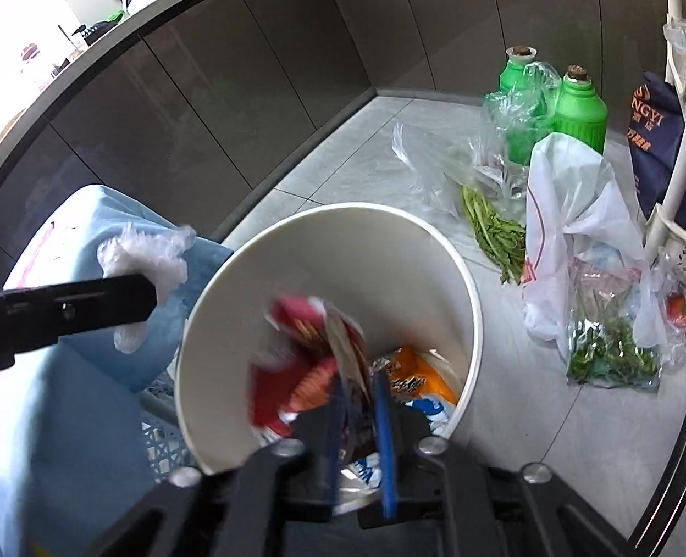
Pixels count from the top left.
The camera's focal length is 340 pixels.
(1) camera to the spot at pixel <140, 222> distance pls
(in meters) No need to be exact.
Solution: Around 0.24 m.
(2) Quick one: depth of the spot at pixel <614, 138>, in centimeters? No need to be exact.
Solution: Around 71 cm.
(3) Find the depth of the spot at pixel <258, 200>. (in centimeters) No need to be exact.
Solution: Around 116 cm.
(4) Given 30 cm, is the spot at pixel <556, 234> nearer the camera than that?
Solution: No.
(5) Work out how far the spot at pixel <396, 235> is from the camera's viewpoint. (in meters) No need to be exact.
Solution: Around 0.22 m.
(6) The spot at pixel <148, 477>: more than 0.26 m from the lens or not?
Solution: No.
